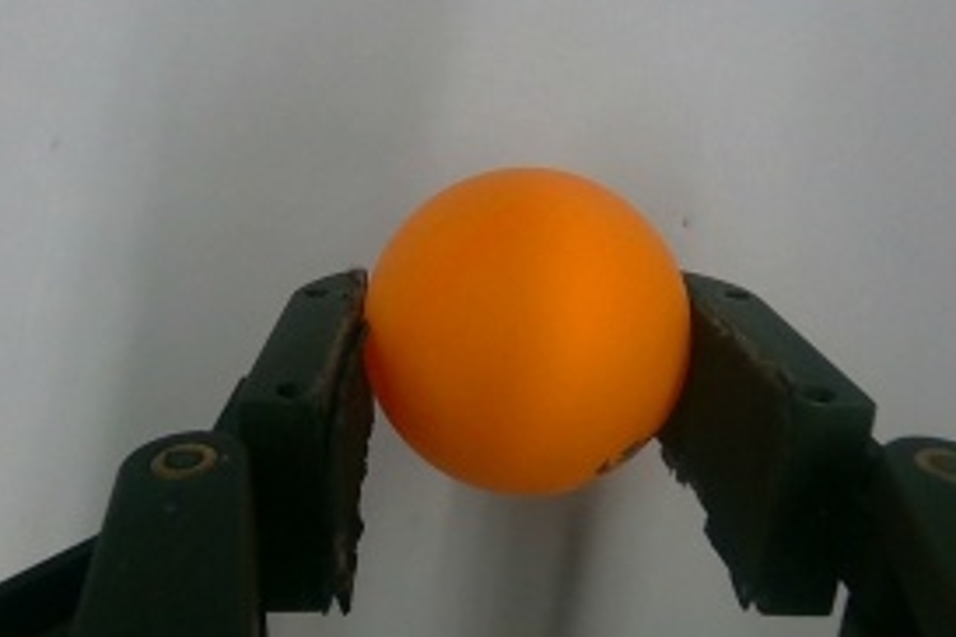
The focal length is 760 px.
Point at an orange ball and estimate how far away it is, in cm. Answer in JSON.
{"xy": [527, 309], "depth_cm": 7.4}
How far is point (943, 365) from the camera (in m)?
0.133
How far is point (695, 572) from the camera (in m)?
0.136
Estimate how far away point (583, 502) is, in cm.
13.9
